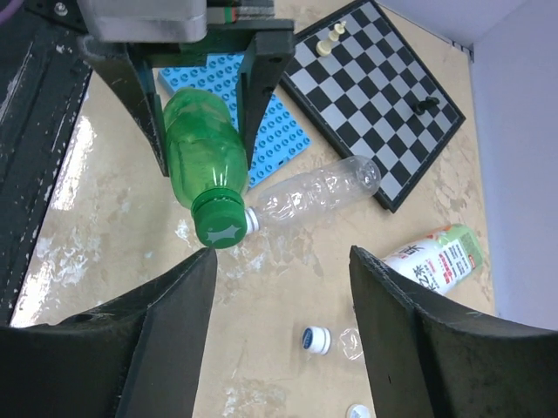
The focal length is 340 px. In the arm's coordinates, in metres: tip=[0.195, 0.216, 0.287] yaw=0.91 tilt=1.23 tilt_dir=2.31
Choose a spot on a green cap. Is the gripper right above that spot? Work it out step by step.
Green cap: at (218, 209)
Where the gripper would land: (179, 297)
Error right in the image ~ -0.018 m (measured in the arm's xy plane; from this camera angle, the point appears right of the landing spot)
Error up in the image ~ 0.031 m
Image right, in the arm's axes = (cos(yaw), sin(yaw)) = (cos(0.91), sin(0.91)) = (0.614, 0.790)
Image up, in the arm's axes = (-sin(yaw), cos(yaw)) = (-0.790, 0.614)
Move = error right * image right + error up * image up = -0.018 * (0.614, 0.790) + 0.031 * (-0.790, 0.614) = (-0.036, 0.005) m
New position = tip + move = (0.195, 0.216) + (-0.036, 0.005) = (0.159, 0.221) m
Distance to move = sqrt((-0.036)**2 + 0.005**2) = 0.036 m
Lined up (within 0.02 m)? 0.036 >= 0.02, so no
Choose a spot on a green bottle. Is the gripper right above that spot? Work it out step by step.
Green bottle: at (206, 152)
Where the gripper would land: (179, 297)
Error right in the image ~ -0.023 m (measured in the arm's xy plane; from this camera angle, the point appears right of the landing spot)
Error up in the image ~ 0.076 m
Image right, in the arm's axes = (cos(yaw), sin(yaw)) = (cos(0.91), sin(0.91)) = (0.614, 0.790)
Image up, in the arm's axes = (-sin(yaw), cos(yaw)) = (-0.790, 0.614)
Move = error right * image right + error up * image up = -0.023 * (0.614, 0.790) + 0.076 * (-0.790, 0.614) = (-0.074, 0.028) m
New position = tip + move = (0.195, 0.216) + (-0.074, 0.028) = (0.121, 0.244) m
Distance to move = sqrt((-0.074)**2 + 0.028**2) = 0.079 m
Lined up (within 0.02 m)? 0.079 >= 0.02, so no
